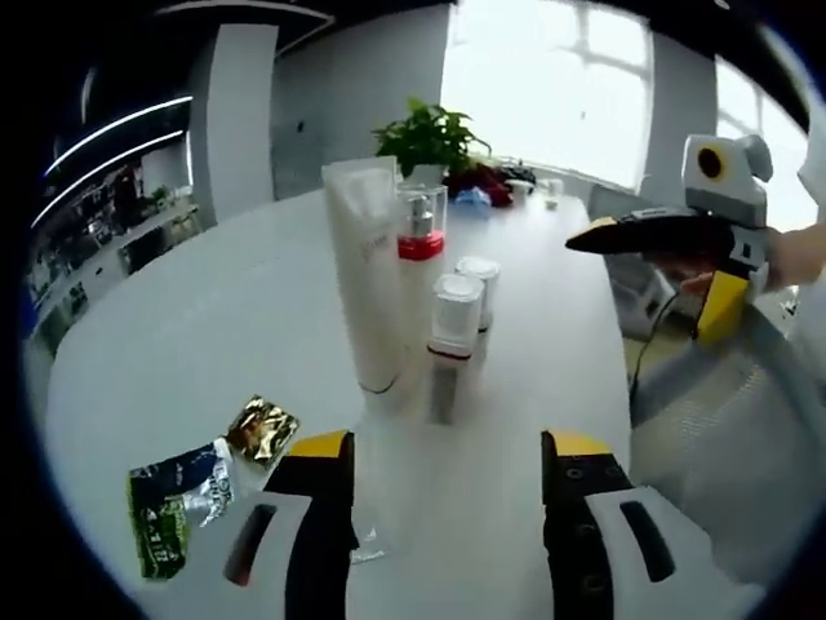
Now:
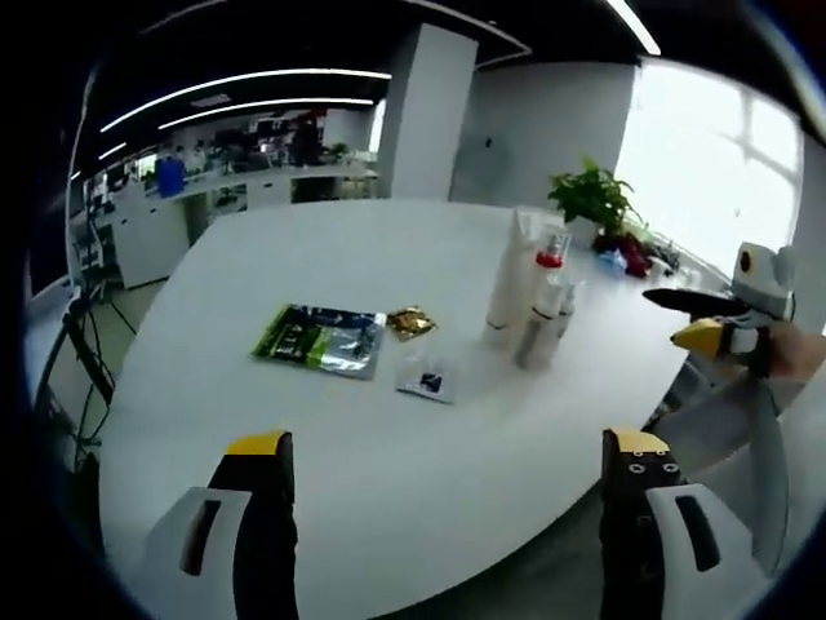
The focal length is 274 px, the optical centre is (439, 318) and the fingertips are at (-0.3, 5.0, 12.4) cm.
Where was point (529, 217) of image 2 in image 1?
[361, 182]
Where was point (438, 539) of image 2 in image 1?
out of view
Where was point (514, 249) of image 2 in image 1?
[352, 255]
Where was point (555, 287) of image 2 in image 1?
[460, 302]
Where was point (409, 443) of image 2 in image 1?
out of view
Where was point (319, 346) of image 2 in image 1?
[183, 536]
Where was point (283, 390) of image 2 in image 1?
out of view
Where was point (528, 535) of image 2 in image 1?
out of view
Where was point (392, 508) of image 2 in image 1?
out of view
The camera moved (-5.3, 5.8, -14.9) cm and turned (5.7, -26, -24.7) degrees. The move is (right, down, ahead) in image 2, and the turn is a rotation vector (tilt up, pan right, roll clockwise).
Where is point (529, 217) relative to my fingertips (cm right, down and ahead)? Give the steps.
Match in image 1: (361, 182)
Lens distortion: too large to triangulate
Depth by eye ≈ 27.4 cm
Right of the camera ≈ 9.9 cm
Down from the camera ≈ -11.0 cm
Offset = (right, down, depth) − fingertips = (9.9, -11.0, 27.4) − (-0.3, 5.0, 12.4) = (10.2, -16.0, 15.0) cm
Would the fingertips close on that exact spot? no
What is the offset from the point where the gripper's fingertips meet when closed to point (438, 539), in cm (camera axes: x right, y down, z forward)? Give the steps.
Match in image 1: out of view, so can't triangulate
Depth by eye ≈ 15.7 cm
Right of the camera ≈ -0.1 cm
Down from the camera ≈ 16.7 cm
Offset = (right, down, depth) − fingertips = (-0.1, 16.7, 15.7) − (-0.3, 5.0, 12.4) = (0.2, 11.7, 3.3) cm
Would the fingertips close on that exact spot? no
